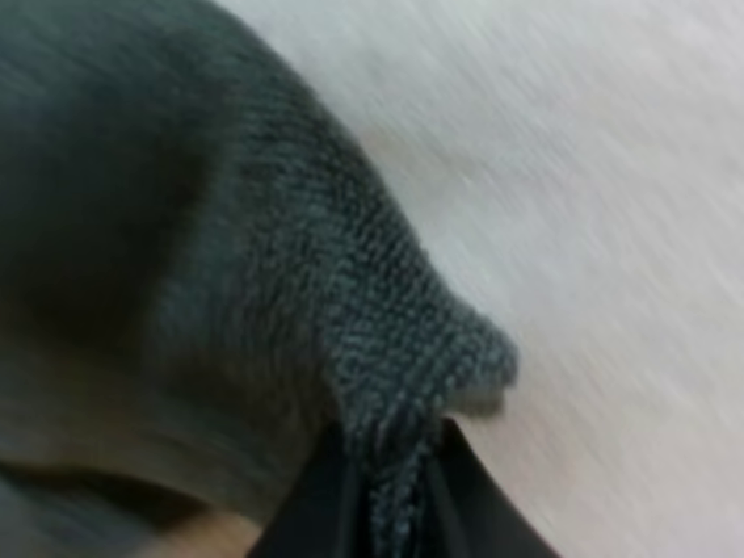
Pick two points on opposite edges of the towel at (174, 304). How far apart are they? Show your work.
Actual size ~ 14.4 cm
Edges: (135, 477), (240, 23)
Apparent size = sqrt((240 - 135)**2 + (477 - 23)**2) = 466 px
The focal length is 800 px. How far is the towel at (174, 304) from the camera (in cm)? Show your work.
Distance from the camera = focal length * actual size / apparent size = 800 * 14.4 / 466 = 24.7 cm
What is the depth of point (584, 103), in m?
0.303
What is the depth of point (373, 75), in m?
0.272
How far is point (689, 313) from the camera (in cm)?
31.3
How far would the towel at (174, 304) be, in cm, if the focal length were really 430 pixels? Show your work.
Distance from the camera = focal length * actual size / apparent size = 430 * 14.4 / 466 = 13.3 cm
